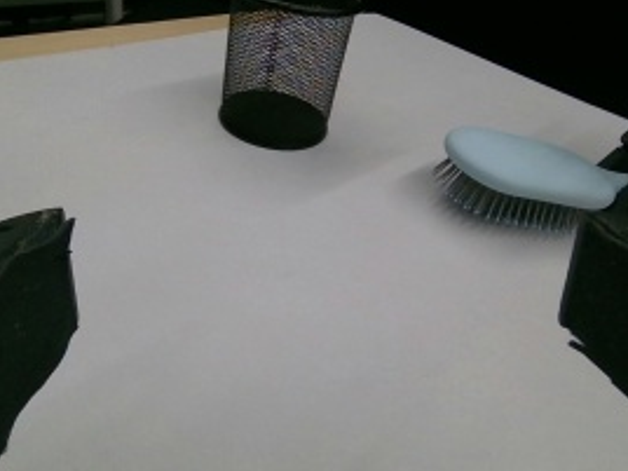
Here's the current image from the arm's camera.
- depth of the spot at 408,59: 56.7 cm
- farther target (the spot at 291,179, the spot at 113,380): The spot at 291,179
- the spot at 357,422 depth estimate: 20.7 cm
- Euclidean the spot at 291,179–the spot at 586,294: 25.8 cm
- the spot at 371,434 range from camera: 20.4 cm
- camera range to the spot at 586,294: 9.0 cm
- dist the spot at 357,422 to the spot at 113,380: 9.9 cm
